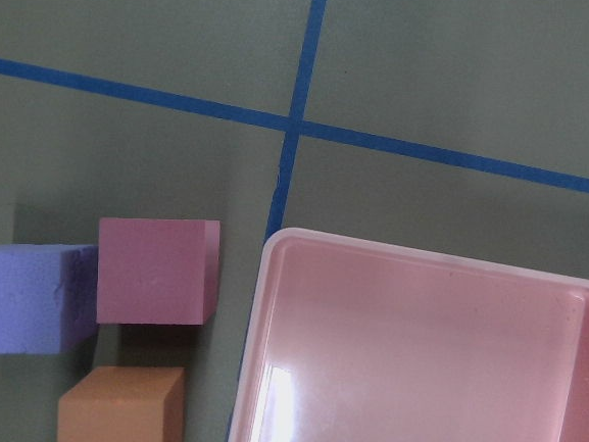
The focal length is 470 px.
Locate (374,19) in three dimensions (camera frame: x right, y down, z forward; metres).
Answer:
(0.056, -0.142, 0.334)

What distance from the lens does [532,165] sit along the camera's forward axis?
0.34m

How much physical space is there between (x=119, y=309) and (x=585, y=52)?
36.5 cm

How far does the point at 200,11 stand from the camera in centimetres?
32.9

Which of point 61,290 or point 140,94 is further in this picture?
point 140,94

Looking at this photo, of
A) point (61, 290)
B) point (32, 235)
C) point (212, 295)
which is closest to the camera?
point (61, 290)

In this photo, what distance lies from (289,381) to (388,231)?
12.9 centimetres

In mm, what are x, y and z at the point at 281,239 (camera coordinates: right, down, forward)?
(-7, 9, 232)

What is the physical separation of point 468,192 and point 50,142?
0.29 m

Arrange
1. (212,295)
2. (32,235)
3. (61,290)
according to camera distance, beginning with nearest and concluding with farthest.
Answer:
(61,290), (212,295), (32,235)

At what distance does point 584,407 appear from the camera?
0.33 meters

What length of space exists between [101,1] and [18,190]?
14.1 centimetres

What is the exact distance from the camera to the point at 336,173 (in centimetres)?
33.5

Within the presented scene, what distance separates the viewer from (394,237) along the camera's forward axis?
0.34m

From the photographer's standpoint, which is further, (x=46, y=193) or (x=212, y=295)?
(x=46, y=193)

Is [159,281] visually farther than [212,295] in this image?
No

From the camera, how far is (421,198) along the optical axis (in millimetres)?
338

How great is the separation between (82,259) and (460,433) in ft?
0.95

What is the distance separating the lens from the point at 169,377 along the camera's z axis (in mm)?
313

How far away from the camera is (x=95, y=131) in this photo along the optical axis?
1.077 feet

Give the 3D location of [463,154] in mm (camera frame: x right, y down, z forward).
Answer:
(122, -48, 338)

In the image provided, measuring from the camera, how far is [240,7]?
33.1 centimetres

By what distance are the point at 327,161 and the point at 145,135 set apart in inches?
5.03
